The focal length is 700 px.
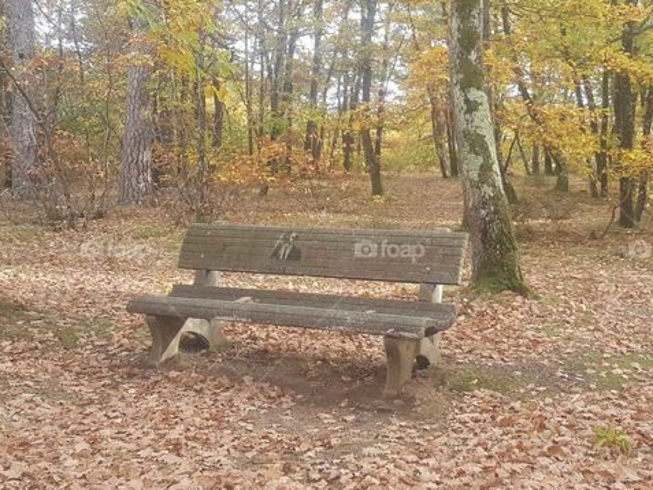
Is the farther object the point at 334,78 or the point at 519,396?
the point at 334,78

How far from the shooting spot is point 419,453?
437 cm

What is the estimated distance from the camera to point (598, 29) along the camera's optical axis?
12.3 m

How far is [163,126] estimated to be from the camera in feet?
55.0

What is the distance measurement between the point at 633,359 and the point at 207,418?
3.77m

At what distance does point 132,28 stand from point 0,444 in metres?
9.52

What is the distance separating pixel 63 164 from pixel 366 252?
10339mm

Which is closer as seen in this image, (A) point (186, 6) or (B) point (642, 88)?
(A) point (186, 6)

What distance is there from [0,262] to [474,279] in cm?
685

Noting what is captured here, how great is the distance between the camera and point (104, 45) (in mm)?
13712

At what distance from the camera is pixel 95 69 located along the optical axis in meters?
14.9

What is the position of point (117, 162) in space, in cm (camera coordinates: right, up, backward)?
(-476, 191, -1614)

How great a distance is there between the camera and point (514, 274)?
780cm

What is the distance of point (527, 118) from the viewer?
11.8 metres

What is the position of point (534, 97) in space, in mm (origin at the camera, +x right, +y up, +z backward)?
(3982, 2812, -13003)

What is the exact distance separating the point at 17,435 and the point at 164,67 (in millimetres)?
10121

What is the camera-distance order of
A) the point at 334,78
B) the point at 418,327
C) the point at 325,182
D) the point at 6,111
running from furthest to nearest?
the point at 334,78
the point at 325,182
the point at 6,111
the point at 418,327

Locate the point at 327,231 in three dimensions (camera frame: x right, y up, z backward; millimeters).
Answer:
(19, 116, -5962)

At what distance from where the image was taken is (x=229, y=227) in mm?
6320

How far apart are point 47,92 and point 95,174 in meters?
1.87

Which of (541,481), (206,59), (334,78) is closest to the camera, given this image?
(541,481)

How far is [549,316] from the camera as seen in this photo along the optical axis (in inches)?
287
